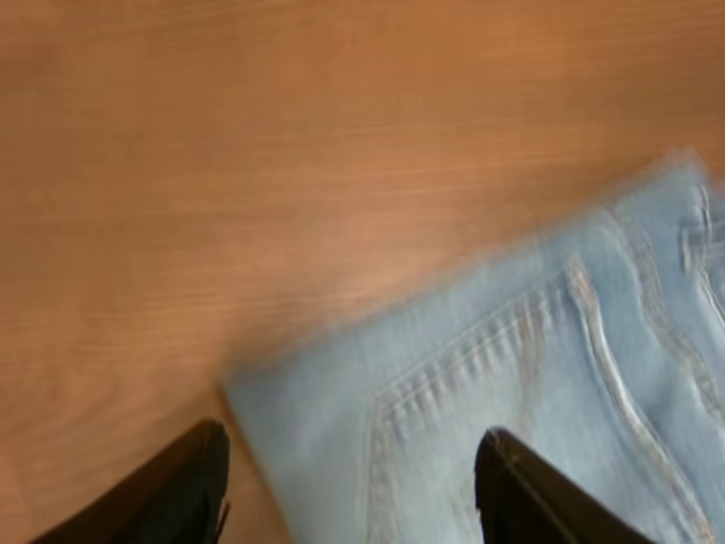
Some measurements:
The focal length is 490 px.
### What depth would a depth sensor at the camera report for point 396,405?
1) 13.7 centimeters 2) 26.9 centimeters
2

### the depth at point 354,166?
1) 30.4 centimeters 2) 13.9 centimeters
1

### Is the gap between the camera and point 487,361 smaller than 40 centimeters?
1) No 2) Yes
2

### Is point 369,29 set back farther from the camera than point 136,247?
1) Yes 2) No
1

### I'm checking: point 462,296 further than 60 centimeters from the camera?
1) Yes 2) No
2

